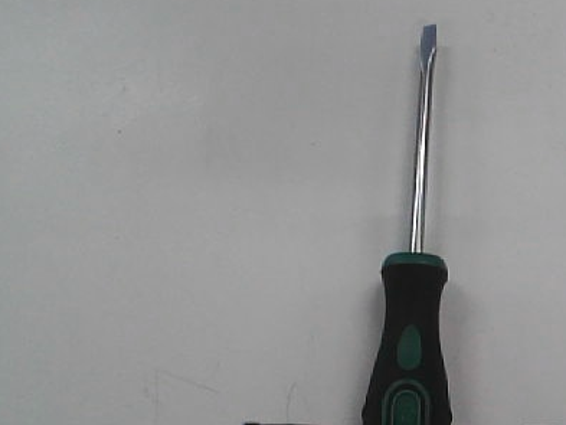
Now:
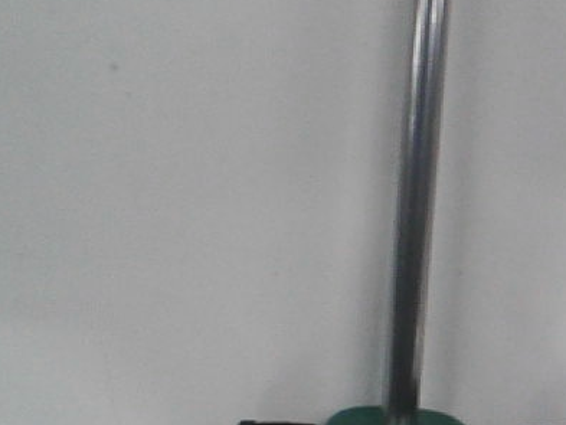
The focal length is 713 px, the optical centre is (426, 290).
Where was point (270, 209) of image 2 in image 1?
[365, 196]
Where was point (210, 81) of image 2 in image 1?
[344, 151]
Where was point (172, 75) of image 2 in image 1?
[329, 150]
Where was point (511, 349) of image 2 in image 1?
[465, 248]
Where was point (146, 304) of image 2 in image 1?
[314, 234]
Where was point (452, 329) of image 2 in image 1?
[440, 240]
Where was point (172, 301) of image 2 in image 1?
[324, 233]
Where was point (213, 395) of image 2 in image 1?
[339, 271]
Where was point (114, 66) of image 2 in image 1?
[308, 148]
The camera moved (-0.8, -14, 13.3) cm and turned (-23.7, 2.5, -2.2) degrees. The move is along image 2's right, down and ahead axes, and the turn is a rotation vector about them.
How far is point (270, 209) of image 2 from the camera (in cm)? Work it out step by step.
In image 1: (365, 196)
Lens distortion: small
With the camera's turn undone = (365, 196) rotated by (23.7, -2.5, 2.2) degrees = (331, -147)
Disparity in y = -147 - 209 = -356 px
Pixels from centre = -147 - 290 = -437 px
Depth = (focal length * move down - pixels from centre * move ahead) / disparity = (713 * (-14) - (-437) * 13.3) / (-356) = (-9982 - (-5812.1)) / (-356) = -4169.9 / (-356) = 11.7 cm
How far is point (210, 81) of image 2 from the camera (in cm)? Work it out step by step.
In image 1: (344, 151)
Lens distortion: small
With the camera's turn undone = (344, 151) rotated by (23.7, -2.5, 2.2) degrees = (306, -211)
Disparity in y = -211 - 81 = -292 px
Pixels from centre = -211 - 290 = -501 px
Depth = (focal length * move down - pixels from centre * move ahead) / disparity = (713 * (-14) - (-501) * 13.3) / (-292) = (-9982 - (-6663.3)) / (-292) = -3318.7 / (-292) = 11.4 cm
